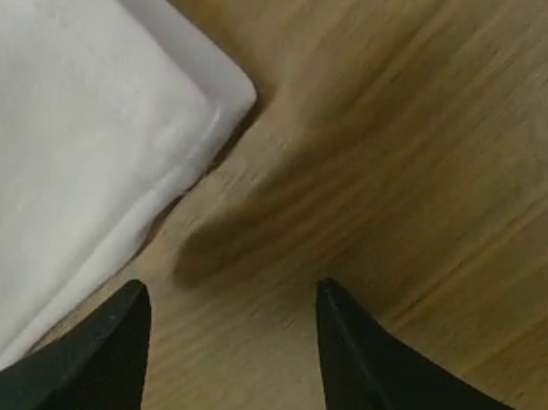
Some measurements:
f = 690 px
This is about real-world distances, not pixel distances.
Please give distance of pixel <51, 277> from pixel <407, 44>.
10.0cm.
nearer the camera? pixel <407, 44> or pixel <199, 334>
Pixel <407, 44>.
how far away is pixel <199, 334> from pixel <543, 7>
10.1cm.
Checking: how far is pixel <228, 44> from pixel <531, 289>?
8.0cm.
